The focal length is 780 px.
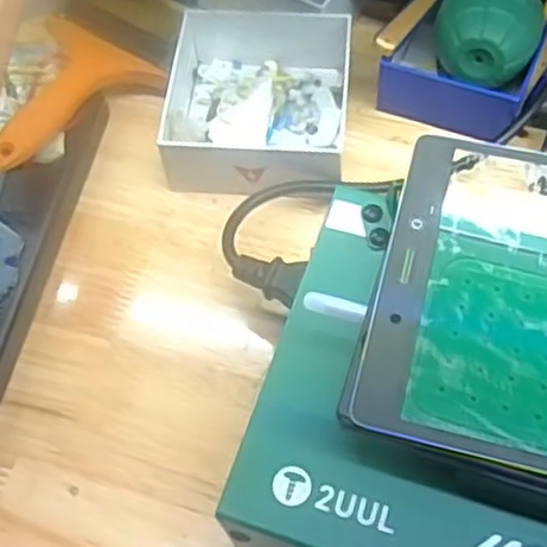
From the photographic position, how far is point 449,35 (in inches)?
16.73

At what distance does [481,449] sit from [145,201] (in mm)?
270

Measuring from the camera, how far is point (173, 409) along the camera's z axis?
1.301ft

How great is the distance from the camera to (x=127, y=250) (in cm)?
44.0

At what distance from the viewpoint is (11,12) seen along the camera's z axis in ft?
1.125

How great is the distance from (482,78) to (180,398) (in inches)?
9.40

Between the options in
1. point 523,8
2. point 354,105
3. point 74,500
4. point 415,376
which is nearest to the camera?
point 415,376

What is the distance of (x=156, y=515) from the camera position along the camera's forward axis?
14.80 inches

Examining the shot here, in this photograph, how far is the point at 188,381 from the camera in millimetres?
402

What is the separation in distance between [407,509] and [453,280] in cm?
8.2

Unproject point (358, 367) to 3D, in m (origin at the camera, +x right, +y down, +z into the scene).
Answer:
(0.028, 0.031, 0.258)

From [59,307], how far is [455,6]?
27.9 centimetres

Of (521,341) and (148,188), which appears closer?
(521,341)

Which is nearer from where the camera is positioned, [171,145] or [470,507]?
[470,507]

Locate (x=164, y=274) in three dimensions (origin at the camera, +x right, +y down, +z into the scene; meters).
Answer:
(-0.061, 0.000, 0.433)

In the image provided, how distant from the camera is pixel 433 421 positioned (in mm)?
249

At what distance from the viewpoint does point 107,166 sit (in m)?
0.472

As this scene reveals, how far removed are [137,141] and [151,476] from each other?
20.4cm

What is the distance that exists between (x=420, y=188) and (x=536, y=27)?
0.196 m

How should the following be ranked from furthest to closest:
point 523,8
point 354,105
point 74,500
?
1. point 354,105
2. point 523,8
3. point 74,500

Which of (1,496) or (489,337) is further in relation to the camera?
(1,496)

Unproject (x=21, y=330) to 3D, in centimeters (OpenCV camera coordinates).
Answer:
(-13.2, 3.0, 41.1)

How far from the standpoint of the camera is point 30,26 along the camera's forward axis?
1.601 feet
